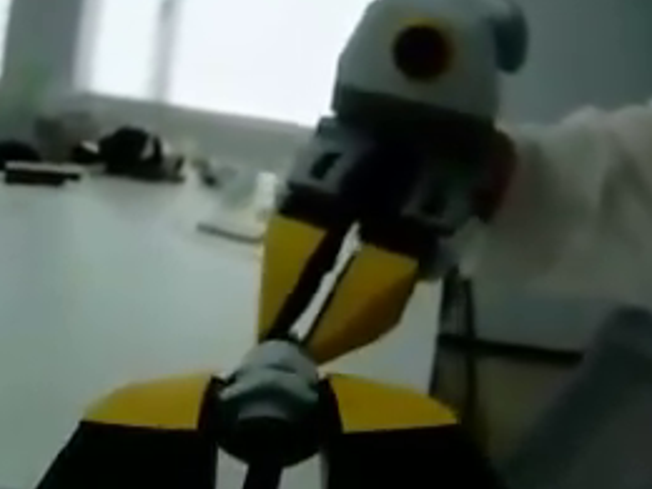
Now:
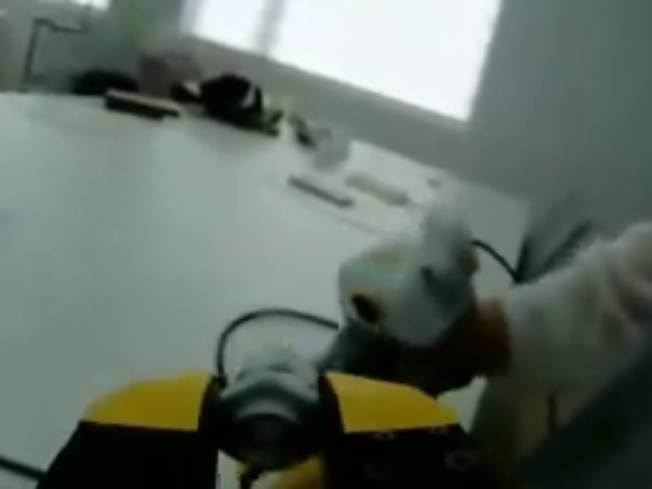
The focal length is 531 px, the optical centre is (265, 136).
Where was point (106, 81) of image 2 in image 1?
[5, 153]
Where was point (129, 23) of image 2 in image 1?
[23, 89]
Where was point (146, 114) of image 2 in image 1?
[48, 181]
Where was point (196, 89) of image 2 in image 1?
[95, 147]
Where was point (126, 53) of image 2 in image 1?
[23, 121]
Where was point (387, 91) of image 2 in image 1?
[288, 117]
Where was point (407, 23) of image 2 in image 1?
[298, 47]
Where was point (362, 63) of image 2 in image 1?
[259, 94]
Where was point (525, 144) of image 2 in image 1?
hidden
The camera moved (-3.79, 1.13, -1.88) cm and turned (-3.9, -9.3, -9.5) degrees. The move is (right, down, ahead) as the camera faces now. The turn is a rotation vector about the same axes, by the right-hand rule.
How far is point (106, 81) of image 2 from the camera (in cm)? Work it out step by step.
Match in image 1: (5, 153)
Lens distortion: too large to triangulate
Depth by eye: about 169.0 cm
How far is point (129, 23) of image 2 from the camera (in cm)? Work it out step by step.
Match in image 1: (23, 89)
Lens distortion: too large to triangulate
Depth by eye: about 310.5 cm
